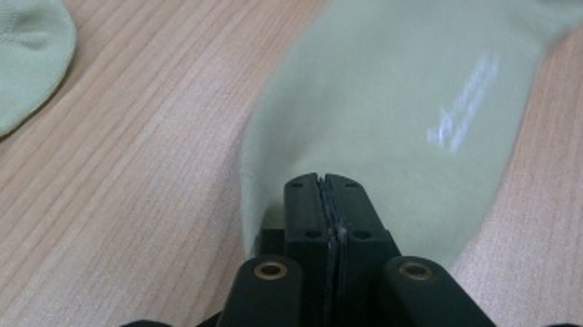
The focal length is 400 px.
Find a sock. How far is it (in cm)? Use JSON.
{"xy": [389, 109], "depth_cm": 12.0}
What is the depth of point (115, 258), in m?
0.109
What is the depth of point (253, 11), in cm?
15.3
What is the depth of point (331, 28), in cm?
14.3
